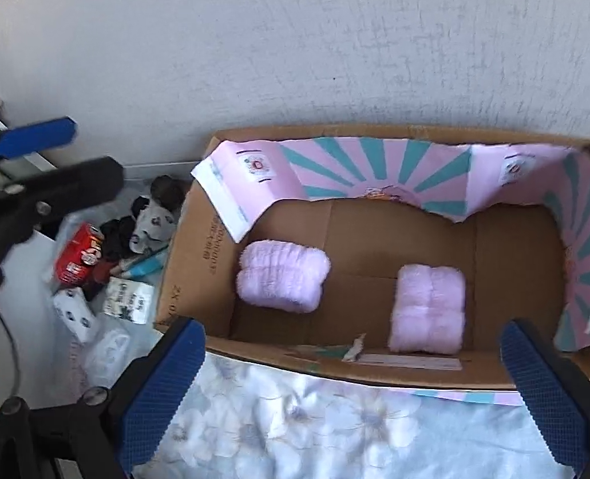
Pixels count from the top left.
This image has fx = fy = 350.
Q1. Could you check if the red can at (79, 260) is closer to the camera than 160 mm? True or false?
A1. false

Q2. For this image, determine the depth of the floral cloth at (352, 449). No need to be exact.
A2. It's about 251 mm away.

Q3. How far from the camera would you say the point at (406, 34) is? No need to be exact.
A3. The depth is 176 mm.

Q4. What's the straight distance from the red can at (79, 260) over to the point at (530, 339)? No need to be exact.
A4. Looks like 470 mm.

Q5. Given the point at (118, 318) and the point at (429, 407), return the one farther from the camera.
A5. My answer is the point at (118, 318).

